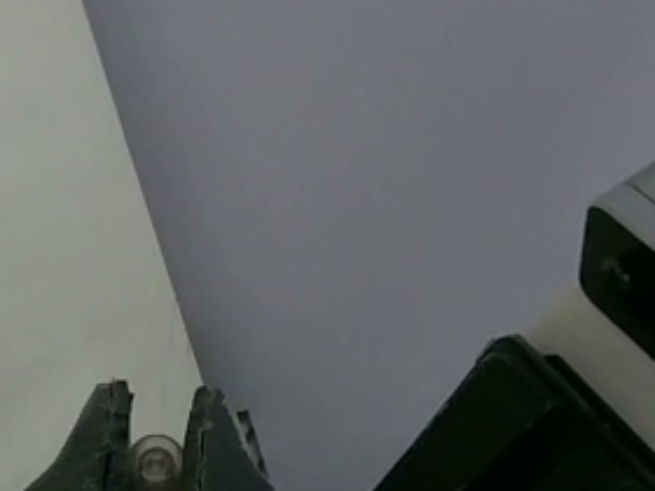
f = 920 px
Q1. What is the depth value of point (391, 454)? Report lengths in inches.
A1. approx. 30.5 inches

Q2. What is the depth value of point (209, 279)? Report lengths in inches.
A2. approx. 29.9 inches

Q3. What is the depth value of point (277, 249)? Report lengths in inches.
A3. approx. 29.3 inches

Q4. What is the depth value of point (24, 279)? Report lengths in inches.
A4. approx. 19.8 inches

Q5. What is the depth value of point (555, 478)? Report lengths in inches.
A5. approx. 9.0 inches

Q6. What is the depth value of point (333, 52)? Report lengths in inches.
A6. approx. 27.6 inches

